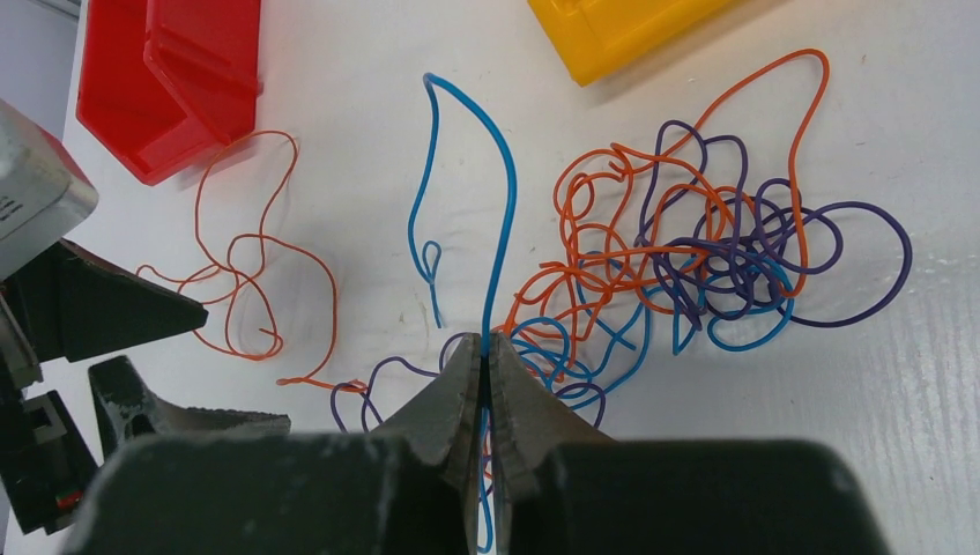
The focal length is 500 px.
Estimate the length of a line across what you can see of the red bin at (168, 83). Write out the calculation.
Real span ~ 13.6 cm
Edge pixels: (79, 90), (258, 93)
Span in the image = sqrt((258 - 79)**2 + (93 - 90)**2) = 179 px
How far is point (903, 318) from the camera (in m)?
0.158
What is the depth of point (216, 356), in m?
0.373
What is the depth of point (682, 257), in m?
0.197
